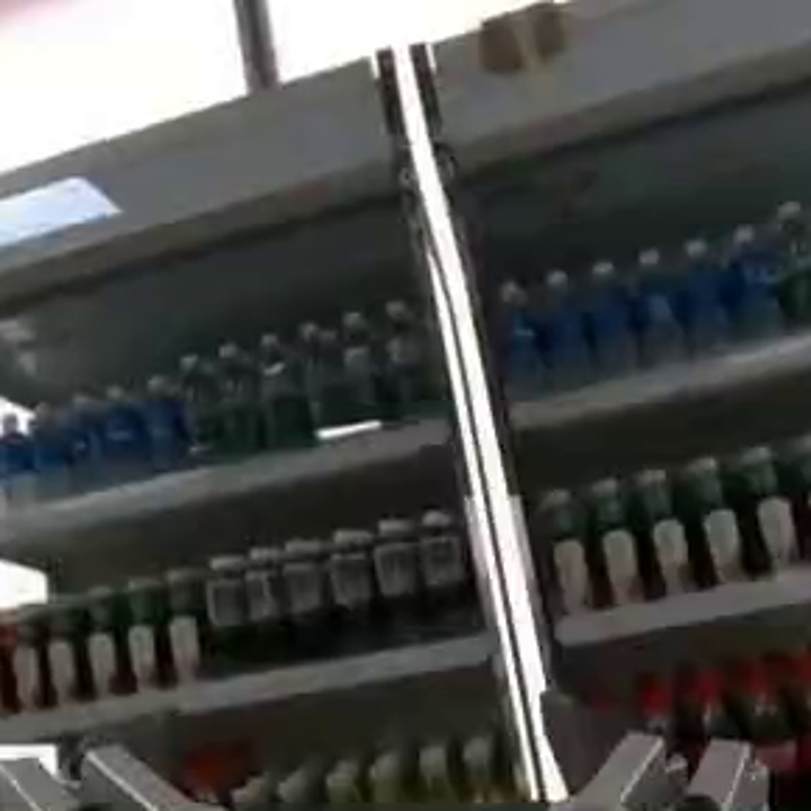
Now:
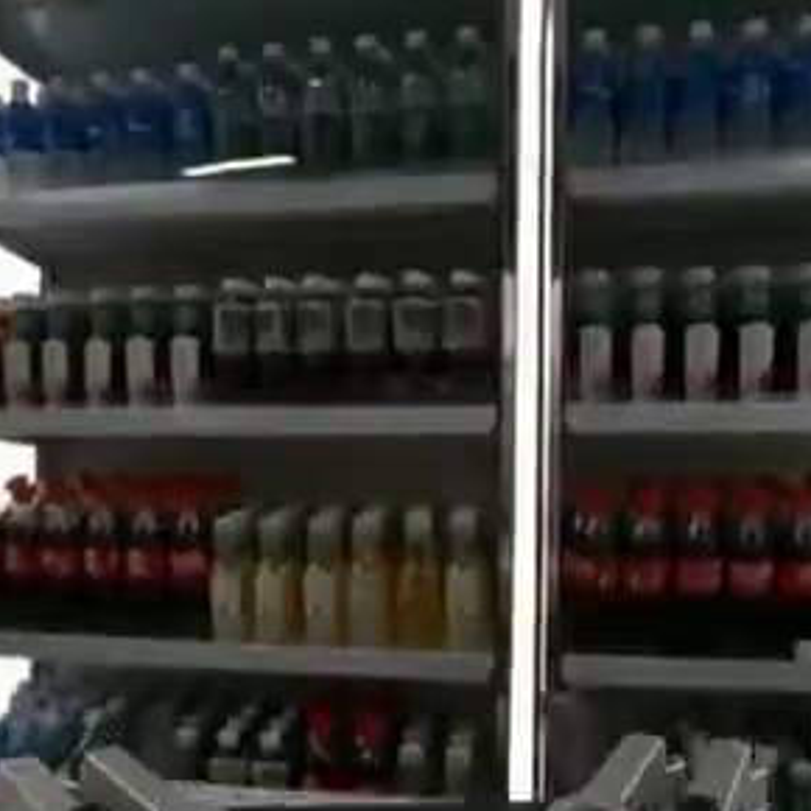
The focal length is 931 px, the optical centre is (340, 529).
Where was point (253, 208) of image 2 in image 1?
[229, 488]
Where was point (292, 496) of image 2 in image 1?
[306, 756]
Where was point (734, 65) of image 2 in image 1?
[640, 292]
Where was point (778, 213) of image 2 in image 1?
[712, 409]
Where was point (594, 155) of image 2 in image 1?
[531, 388]
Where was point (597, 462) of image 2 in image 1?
[598, 670]
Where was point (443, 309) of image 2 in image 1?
[420, 550]
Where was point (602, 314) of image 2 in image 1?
[570, 529]
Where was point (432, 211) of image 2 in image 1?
[393, 463]
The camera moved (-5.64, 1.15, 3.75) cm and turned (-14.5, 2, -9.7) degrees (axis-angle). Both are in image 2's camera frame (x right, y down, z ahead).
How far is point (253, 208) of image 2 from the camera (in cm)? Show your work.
Same point in image 1: (229, 488)
Lens distortion: small
Corrected for the turn = (229, 488) rotated by (14.5, -2, 9.7) degrees = (219, 222)
Disparity in x = 219 - 253 = -34 px
Pixels from centre = 219 - 340 = -121 px
Depth = (focal length * move right - pixels from centre * move ahead) / disparity = (931 * (-5.64) - (-121) * 3.75) / (-34) = (-5250.84 - (-453.75)) / (-34) = -4797.09 / (-34) = 141.1 cm
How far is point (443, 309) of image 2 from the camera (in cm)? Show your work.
Same point in image 1: (420, 550)
Lens distortion: small
Corrected for the turn = (420, 550) rotated by (14.5, -2, 9.7) degrees = (404, 323)
Disparity in x = 404 - 443 = -39 px
Pixels from centre = 404 - 340 = 64 px
Depth = (focal length * move right - pixels from centre * move ahead) / disparity = (931 * (-5.64) - 64 * 3.75) / (-39) = (-5250.84 - 240) / (-39) = -5490.84 / (-39) = 140.8 cm
